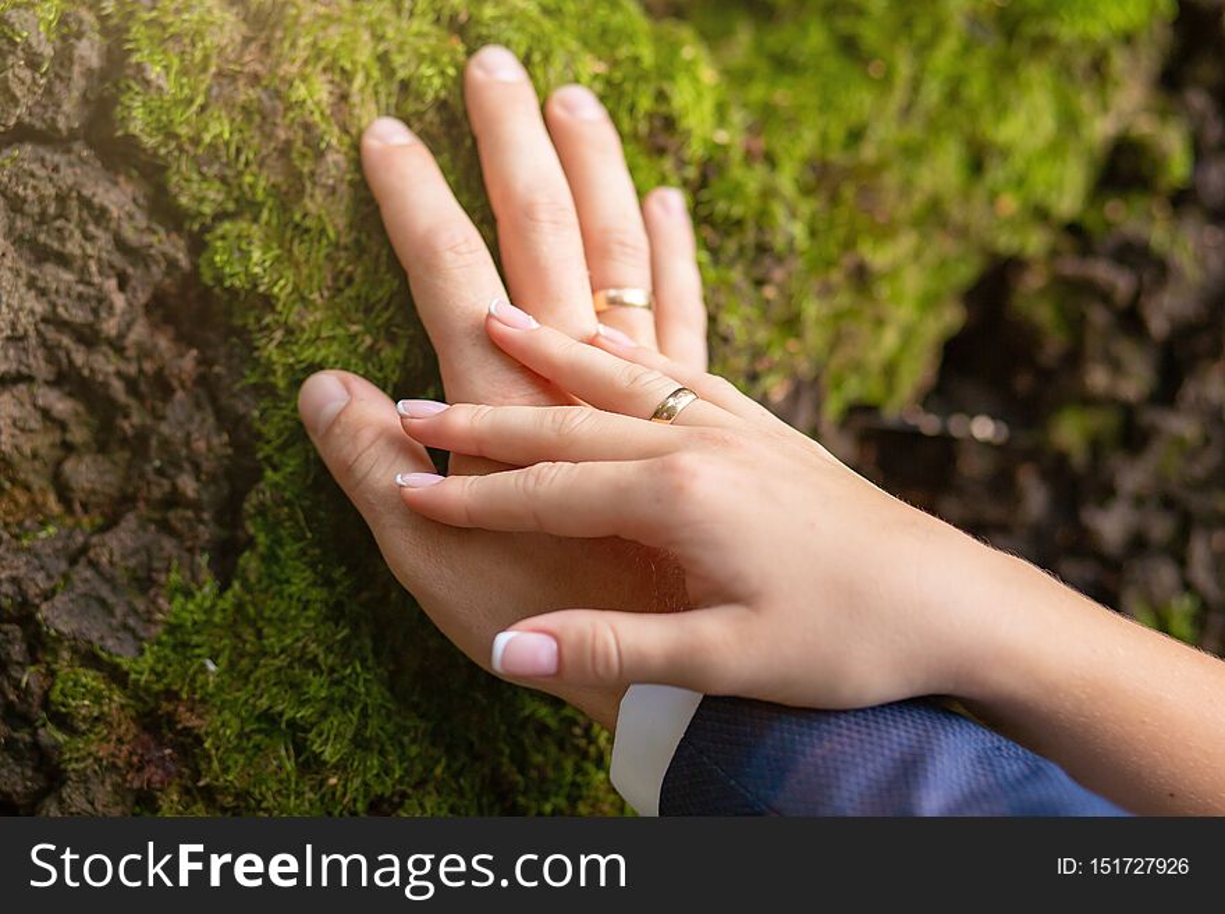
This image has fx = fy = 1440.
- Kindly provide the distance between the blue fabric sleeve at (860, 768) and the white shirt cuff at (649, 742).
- ~6.6 cm
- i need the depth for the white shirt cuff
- ~41.9 cm
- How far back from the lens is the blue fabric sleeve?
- ~38.5 cm
